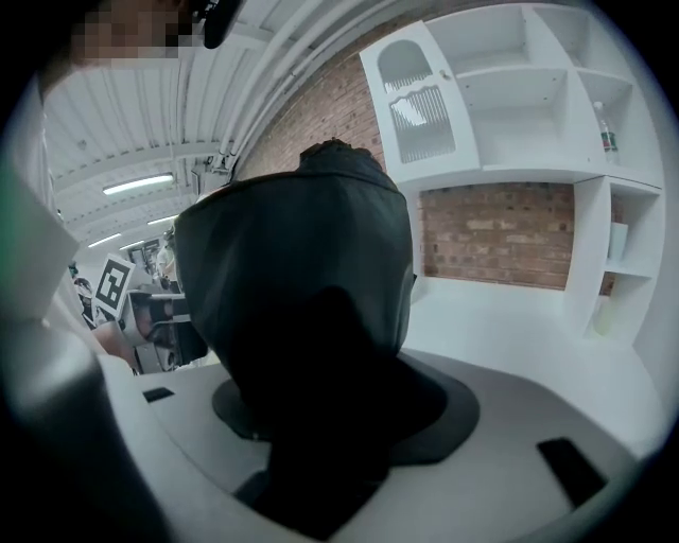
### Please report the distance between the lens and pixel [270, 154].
about 152.4 cm

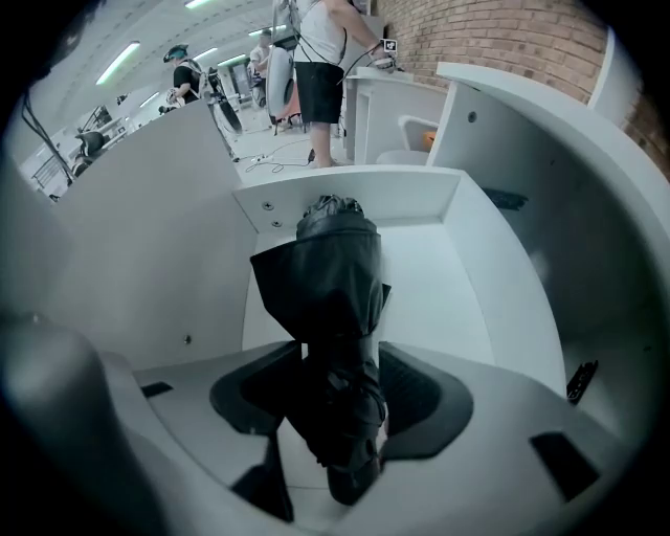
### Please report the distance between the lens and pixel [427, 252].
about 19.1 cm

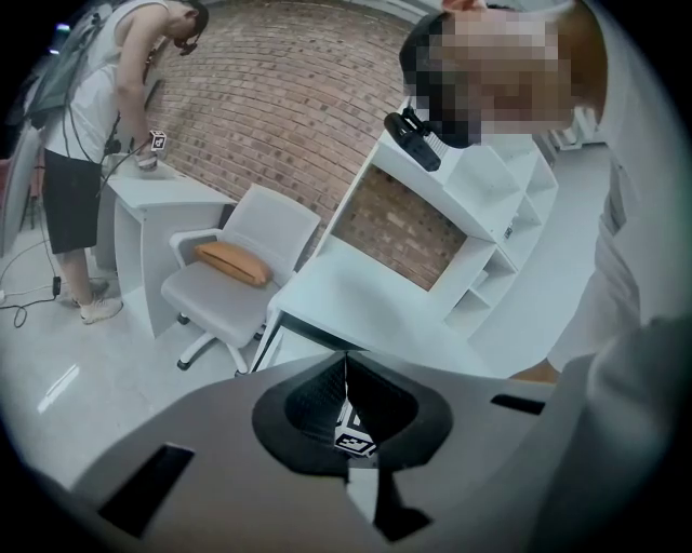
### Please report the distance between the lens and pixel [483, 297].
about 78.4 cm

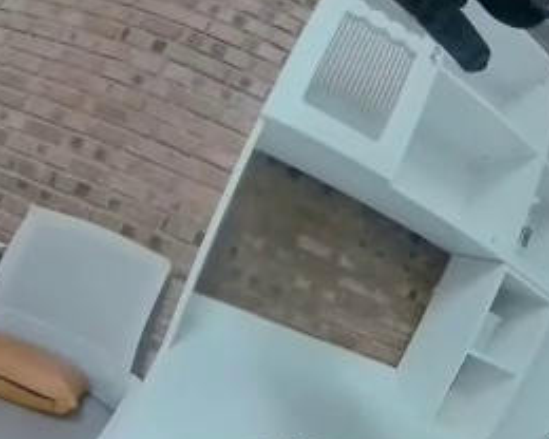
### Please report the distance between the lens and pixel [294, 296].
about 93.0 cm

